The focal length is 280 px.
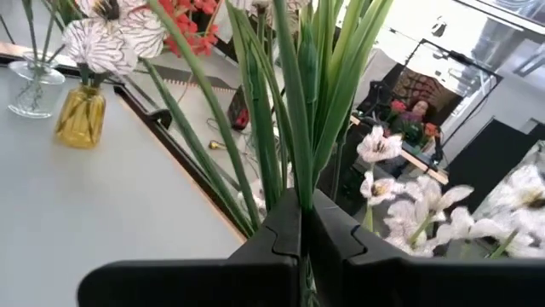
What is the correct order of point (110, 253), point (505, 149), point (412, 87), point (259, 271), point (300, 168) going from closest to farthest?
point (259, 271), point (300, 168), point (110, 253), point (412, 87), point (505, 149)

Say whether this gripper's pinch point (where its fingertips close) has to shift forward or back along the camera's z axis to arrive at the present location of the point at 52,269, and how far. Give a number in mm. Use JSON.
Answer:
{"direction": "forward", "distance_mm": 196}

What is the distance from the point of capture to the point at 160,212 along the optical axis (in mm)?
453

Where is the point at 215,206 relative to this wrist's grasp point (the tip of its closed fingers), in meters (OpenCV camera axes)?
(-0.128, 0.082, 0.427)

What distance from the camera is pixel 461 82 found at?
3.476m

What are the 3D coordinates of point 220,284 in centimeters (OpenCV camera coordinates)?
(-0.7, 1.7, 3.5)

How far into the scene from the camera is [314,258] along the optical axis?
86mm

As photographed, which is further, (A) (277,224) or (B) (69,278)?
(B) (69,278)

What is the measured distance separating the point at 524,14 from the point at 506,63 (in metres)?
0.556

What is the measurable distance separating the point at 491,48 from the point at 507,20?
0.319 m

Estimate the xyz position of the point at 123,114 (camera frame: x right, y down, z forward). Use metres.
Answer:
(-0.354, -0.093, 0.635)

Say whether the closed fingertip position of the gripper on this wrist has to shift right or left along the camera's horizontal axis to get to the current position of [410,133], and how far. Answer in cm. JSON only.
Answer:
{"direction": "right", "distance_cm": 143.4}

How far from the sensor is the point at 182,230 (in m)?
0.447

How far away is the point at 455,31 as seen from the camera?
3.473 metres

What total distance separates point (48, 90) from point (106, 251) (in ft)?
1.041

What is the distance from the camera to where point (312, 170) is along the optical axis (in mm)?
101

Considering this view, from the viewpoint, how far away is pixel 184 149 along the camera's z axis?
62.1 cm

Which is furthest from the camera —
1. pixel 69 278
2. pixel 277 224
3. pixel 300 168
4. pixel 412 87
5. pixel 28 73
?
pixel 412 87

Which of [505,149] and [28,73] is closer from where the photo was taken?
[28,73]

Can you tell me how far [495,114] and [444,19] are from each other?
1389mm

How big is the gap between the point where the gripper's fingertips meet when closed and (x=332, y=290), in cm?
4.4

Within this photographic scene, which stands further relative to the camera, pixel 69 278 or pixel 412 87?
pixel 412 87

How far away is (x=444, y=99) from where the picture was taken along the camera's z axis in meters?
3.292

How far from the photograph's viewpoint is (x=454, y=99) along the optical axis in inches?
128.74

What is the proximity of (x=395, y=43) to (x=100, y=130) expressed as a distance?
3.990 metres

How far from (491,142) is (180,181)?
5.123 metres

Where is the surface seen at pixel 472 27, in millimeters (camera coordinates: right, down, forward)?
(2440, -1586, 3415)
